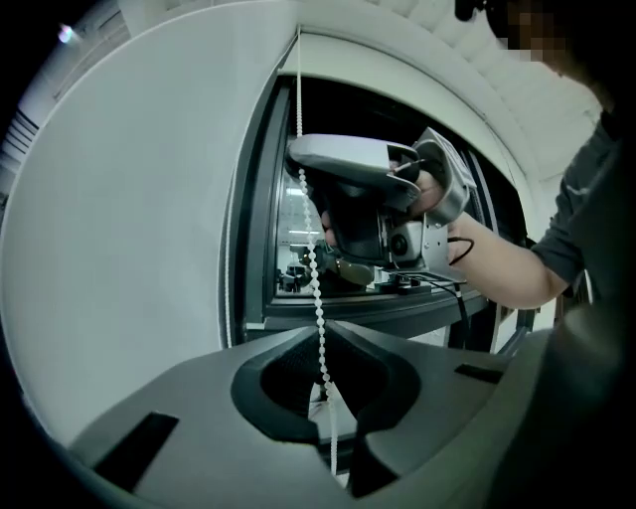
<question>How far is point (404, 268) from me, looking through this camera (mm)? Answer in JSON.</question>
<answer>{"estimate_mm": 118}</answer>
<question>How far does point (345, 141) lie from the point of view of this shot (mm)? Answer in JSON.</question>
<answer>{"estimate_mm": 93}</answer>
<question>Point (385, 174) — depth (mm)? Answer in JSON.</question>
<answer>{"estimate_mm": 96}</answer>
